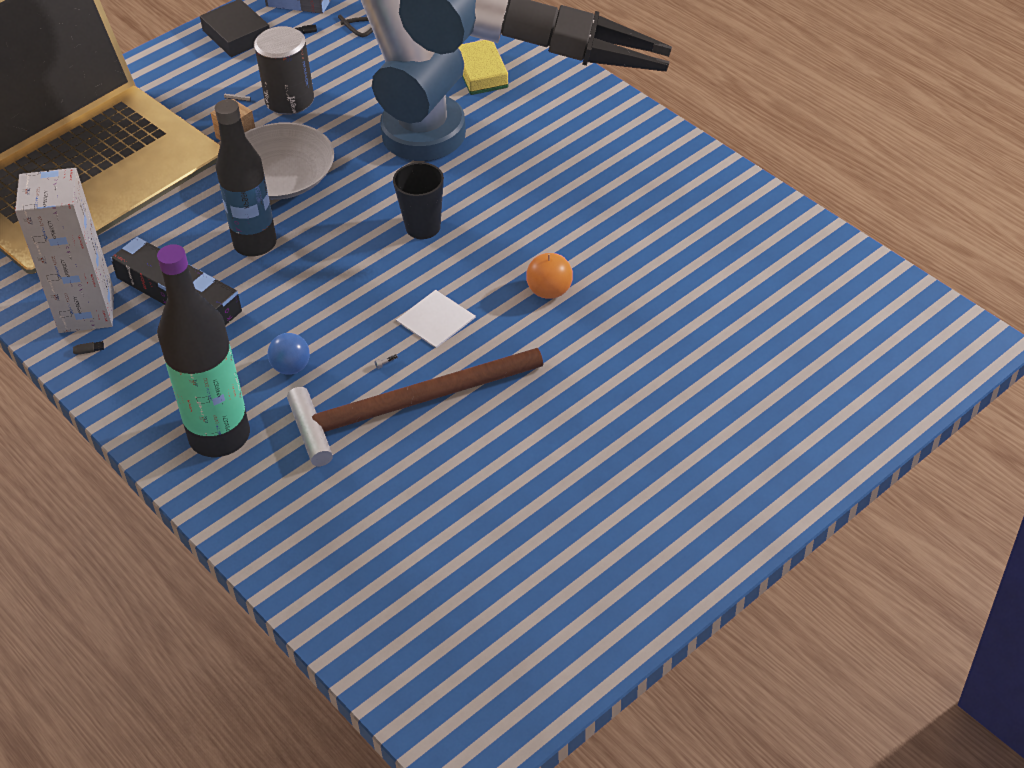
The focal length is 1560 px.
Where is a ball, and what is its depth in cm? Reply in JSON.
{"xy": [288, 353], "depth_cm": 193.5}
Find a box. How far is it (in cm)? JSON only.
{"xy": [65, 249], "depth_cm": 193.1}
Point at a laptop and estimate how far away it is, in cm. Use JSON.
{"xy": [83, 118], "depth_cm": 231.3}
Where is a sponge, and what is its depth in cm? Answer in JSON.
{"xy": [483, 67], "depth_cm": 233.8}
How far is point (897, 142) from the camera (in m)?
3.309
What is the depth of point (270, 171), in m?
2.231
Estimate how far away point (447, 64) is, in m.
2.177
